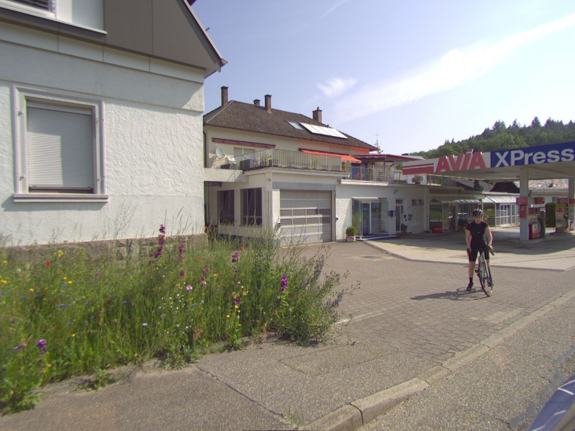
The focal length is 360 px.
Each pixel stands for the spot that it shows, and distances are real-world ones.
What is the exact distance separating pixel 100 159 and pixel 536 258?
14.6m

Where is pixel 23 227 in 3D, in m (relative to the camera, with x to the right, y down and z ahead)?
(-4.32, 0.19, 5.77)

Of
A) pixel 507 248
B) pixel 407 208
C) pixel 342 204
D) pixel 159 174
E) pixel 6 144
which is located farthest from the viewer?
pixel 407 208

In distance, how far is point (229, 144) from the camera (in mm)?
24513

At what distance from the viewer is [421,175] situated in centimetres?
2891

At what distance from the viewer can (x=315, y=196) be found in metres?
21.0

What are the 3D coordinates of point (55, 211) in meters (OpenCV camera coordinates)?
(-3.97, -0.07, 6.04)

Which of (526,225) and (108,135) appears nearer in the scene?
(108,135)

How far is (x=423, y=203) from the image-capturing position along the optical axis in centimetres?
2878

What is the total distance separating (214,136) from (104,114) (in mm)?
17614

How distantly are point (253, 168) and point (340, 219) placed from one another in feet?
20.9

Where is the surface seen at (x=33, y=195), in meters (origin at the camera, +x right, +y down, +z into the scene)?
(-4.19, -0.32, 5.83)

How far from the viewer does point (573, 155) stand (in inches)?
723

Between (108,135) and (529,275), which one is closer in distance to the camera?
(108,135)

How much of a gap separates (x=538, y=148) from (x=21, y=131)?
22664mm

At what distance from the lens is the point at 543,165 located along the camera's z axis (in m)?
22.7

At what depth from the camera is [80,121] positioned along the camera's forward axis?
21.0ft

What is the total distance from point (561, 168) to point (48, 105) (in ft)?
100

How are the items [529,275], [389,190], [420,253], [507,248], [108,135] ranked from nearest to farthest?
[108,135] → [529,275] → [420,253] → [507,248] → [389,190]

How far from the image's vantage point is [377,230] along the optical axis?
84.6ft

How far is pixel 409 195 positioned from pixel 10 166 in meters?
25.7

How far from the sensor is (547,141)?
752 inches

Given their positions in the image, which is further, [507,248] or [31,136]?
[507,248]
